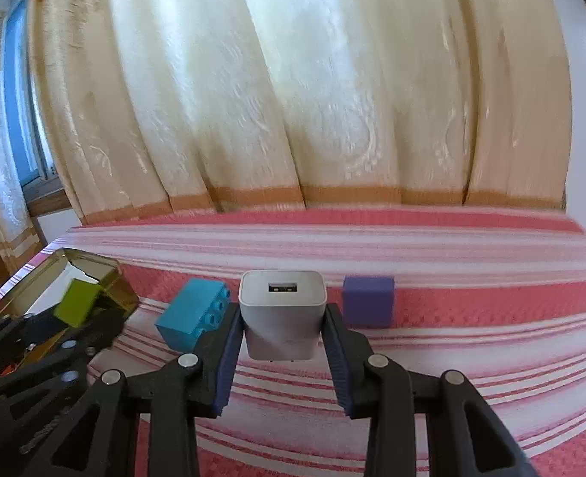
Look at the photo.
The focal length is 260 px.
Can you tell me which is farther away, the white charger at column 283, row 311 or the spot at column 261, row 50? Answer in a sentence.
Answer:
From the camera's viewpoint, the farther of the white charger at column 283, row 311 and the spot at column 261, row 50 is the spot at column 261, row 50.
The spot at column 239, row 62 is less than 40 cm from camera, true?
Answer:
Yes.
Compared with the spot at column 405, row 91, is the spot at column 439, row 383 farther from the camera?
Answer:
No.
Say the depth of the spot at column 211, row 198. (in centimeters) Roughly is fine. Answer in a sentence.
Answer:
The spot at column 211, row 198 is at a depth of 45 cm.
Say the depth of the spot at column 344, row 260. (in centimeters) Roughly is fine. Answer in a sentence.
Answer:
From the lens, the spot at column 344, row 260 is about 28 cm away.
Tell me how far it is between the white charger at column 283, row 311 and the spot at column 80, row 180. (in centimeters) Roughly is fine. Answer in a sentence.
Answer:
The real-world distance between the white charger at column 283, row 311 and the spot at column 80, row 180 is approximately 61 cm.
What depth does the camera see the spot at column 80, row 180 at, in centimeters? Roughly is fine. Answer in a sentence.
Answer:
From the lens, the spot at column 80, row 180 is about 45 cm away.
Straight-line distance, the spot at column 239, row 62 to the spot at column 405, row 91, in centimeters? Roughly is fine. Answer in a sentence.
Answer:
The estimated distance from the spot at column 405, row 91 to the spot at column 239, row 62 is 23 cm.
